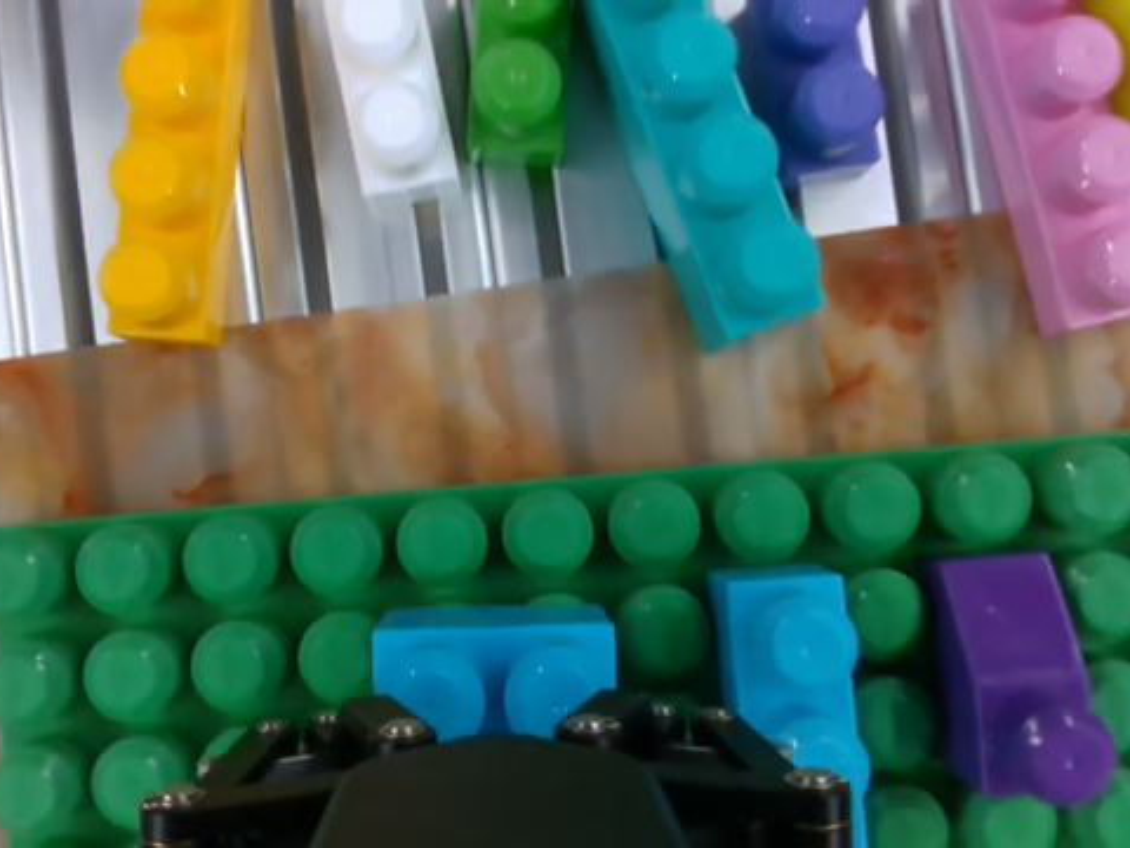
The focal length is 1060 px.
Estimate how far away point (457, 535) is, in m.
0.316
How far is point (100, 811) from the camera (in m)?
0.319
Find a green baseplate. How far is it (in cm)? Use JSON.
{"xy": [180, 620], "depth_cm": 32.9}
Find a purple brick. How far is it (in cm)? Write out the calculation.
Position in the image: (1027, 738)
Edges: (1014, 554), (1034, 793)
Apparent size = √((1034 - 1014)² + (793 - 554)²) = 240 px
Actual size ≈ 6.6 cm
Distance from the camera = focal length × actual size / apparent size = 1060 × 6.6 / 240 = 29.1 cm
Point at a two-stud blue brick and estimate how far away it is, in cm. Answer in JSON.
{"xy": [787, 637], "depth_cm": 27.6}
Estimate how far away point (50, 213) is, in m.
0.364
